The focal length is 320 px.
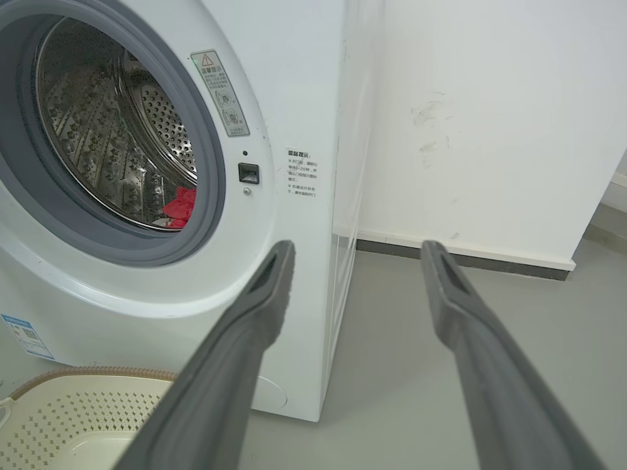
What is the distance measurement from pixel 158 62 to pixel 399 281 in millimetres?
805

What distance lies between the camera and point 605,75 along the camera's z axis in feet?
2.18

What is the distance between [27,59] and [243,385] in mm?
570

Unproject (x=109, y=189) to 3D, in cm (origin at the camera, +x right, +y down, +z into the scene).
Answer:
(-41.6, -9.4, 70.2)

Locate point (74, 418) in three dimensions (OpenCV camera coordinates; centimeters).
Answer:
(-39.3, 30.2, 56.0)

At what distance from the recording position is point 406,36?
2.425 feet

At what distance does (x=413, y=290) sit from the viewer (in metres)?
0.92

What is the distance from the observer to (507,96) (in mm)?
743

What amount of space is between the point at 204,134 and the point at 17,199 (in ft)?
1.07

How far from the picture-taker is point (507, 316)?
2.698 feet

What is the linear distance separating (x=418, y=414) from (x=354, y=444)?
0.14 m

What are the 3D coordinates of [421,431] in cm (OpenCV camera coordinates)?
(20.1, 36.9, 57.9)

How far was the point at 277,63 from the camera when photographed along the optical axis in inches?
10.98

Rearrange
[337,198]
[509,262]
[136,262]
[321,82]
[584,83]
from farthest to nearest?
[509,262], [584,83], [136,262], [337,198], [321,82]

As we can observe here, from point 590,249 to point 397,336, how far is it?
922 millimetres

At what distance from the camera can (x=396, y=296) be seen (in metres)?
0.89

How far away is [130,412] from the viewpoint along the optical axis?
0.56 meters

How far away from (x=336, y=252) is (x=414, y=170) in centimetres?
57.3

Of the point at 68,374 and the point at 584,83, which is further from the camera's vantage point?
the point at 584,83

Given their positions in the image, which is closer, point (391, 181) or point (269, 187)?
point (269, 187)

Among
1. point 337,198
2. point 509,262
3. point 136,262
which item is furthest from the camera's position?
point 509,262

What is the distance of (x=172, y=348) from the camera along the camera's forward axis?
54.5 centimetres

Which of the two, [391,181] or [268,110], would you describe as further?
[391,181]
